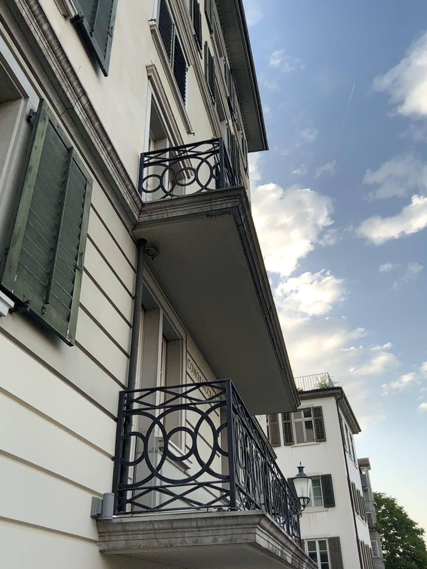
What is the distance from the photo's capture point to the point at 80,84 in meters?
3.80

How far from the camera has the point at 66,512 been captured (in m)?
2.87

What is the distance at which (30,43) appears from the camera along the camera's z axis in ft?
10.4

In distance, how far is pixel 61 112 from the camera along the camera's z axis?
341 cm

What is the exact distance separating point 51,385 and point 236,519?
1382 mm

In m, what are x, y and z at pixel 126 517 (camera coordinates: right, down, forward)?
(-0.54, 1.44, 3.16)

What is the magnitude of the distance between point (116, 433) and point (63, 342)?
983mm

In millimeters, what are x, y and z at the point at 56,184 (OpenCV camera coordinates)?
(-968, -616, 3184)

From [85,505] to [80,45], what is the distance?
3599 mm

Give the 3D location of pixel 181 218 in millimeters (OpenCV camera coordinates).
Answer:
(-283, -584, 4520)

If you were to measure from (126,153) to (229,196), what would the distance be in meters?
1.17

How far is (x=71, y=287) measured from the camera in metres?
3.18

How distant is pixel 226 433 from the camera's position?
3.51 metres

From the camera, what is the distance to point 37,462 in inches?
105

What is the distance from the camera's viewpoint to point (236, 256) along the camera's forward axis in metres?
4.99

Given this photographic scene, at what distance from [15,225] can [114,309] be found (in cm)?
147

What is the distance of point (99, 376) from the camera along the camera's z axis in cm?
361

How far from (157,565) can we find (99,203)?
9.51 feet
